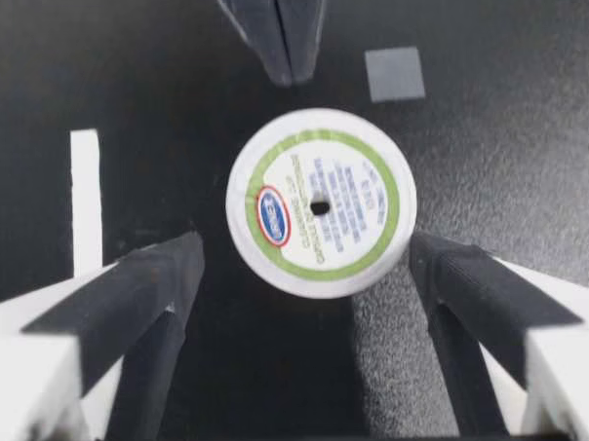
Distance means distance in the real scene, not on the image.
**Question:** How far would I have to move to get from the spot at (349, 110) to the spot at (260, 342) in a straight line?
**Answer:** Around 7.9 cm

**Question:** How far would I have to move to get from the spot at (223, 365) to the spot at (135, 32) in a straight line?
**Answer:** Around 11.2 cm

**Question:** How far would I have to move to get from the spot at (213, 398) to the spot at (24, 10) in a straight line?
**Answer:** Around 14.0 cm

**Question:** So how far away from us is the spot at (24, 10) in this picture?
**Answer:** Around 20.7 cm

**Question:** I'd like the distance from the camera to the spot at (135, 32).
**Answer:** Around 20.6 cm

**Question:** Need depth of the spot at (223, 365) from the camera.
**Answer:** Around 18.5 cm

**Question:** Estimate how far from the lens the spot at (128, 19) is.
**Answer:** Around 20.6 cm

